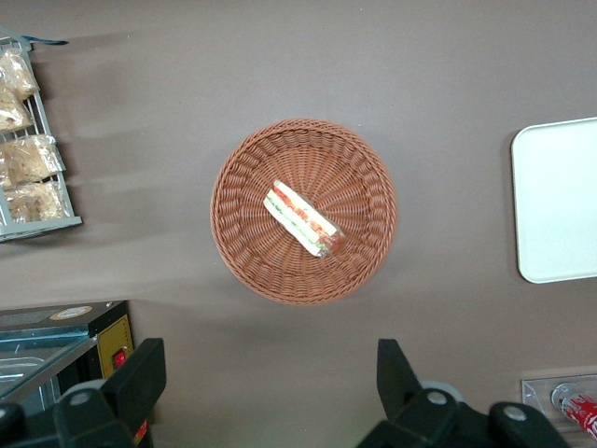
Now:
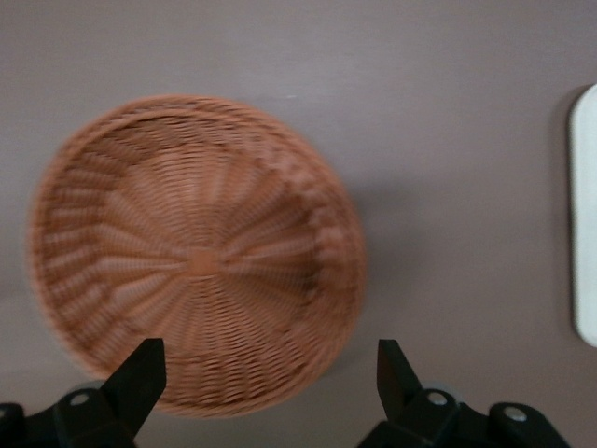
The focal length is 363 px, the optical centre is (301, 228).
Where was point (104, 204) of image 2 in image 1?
[250, 177]
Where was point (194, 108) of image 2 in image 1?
[315, 126]
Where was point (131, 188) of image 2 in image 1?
[265, 168]
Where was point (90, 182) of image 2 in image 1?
[248, 162]
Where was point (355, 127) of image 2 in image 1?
[393, 143]
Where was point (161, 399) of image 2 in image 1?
[272, 292]
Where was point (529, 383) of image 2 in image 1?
[492, 307]
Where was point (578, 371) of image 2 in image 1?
[521, 300]
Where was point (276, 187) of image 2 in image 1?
[348, 172]
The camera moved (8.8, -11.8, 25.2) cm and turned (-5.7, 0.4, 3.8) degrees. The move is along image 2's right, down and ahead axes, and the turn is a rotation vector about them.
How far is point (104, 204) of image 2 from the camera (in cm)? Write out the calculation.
Same point in image 1: (250, 177)
Lens distortion: small
With the camera's turn undone = (250, 177) rotated by (5.7, -0.4, -3.8) degrees = (242, 143)
Shift in x = 242 − 104 = 138 px
Pixels from centre = 242 − 301 = -59 px
Depth = (focal length × move right − pixels from centre × move ahead) ÷ shift = (363 × 8.8 − (-59) × 25.2) ÷ 138 = (3194.4 − (-1486.8)) ÷ 138 = 4681.2 ÷ 138 = 33.9 cm
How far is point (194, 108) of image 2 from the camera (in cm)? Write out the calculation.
Same point in image 1: (315, 126)
Lens distortion: small
With the camera's turn undone = (315, 126) rotated by (5.7, -0.4, -3.8) degrees = (305, 85)
Shift in x = 305 − 194 = 111 px
Pixels from centre = 305 − 301 = 4 px
Depth = (focal length × move right − pixels from centre × move ahead) ÷ shift = (363 × 8.8 − 4 × 25.2) ÷ 111 = (3194.4 − 100.8) ÷ 111 = 3093.6 ÷ 111 = 27.9 cm
